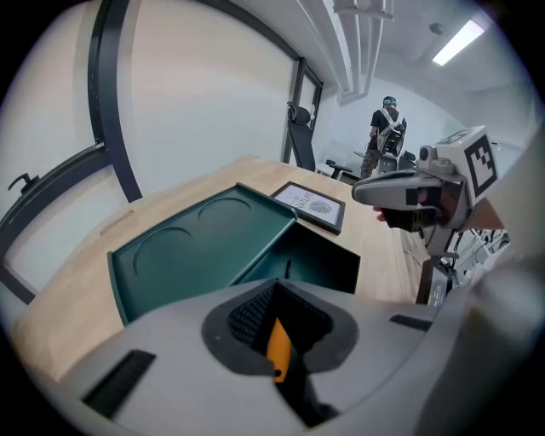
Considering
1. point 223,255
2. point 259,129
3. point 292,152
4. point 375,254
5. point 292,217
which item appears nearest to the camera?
point 223,255

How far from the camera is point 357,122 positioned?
6.751 ft

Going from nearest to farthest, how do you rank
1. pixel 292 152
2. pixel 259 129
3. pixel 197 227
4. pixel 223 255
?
pixel 223 255, pixel 197 227, pixel 259 129, pixel 292 152

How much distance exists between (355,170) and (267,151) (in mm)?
2203

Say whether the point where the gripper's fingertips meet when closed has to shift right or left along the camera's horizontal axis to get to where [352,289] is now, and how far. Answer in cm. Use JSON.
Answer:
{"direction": "right", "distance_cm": 8.9}

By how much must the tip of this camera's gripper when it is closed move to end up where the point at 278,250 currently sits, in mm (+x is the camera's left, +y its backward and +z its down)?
(-1, -111, 4)

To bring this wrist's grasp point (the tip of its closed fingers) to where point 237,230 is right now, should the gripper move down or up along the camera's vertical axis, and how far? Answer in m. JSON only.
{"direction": "up", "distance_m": 0.037}

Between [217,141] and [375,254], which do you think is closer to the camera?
[375,254]

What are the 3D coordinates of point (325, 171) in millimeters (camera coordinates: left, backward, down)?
(-789, -1780, -695)

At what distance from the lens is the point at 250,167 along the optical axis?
21.20 inches

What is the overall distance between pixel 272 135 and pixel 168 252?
149.2 cm

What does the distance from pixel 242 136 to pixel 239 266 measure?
3.603 ft

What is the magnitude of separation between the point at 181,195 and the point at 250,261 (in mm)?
328

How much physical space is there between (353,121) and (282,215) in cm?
327.0

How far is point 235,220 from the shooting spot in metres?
0.181

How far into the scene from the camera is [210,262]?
0.417 ft

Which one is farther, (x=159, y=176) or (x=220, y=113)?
(x=220, y=113)

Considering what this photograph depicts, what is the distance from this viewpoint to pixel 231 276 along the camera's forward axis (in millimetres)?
120

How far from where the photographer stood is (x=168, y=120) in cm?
44.4

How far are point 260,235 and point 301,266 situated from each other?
0.094m

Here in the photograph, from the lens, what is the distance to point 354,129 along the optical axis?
214.6cm

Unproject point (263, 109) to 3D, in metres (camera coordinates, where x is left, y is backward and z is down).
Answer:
(0.084, -0.961, -0.986)

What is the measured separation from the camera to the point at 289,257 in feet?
0.701

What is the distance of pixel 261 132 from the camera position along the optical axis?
1.090 metres

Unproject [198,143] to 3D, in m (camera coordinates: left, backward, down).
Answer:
(0.452, -0.660, -0.458)

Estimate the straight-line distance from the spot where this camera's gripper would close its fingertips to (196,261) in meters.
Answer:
0.093

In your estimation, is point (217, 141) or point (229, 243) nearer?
point (229, 243)
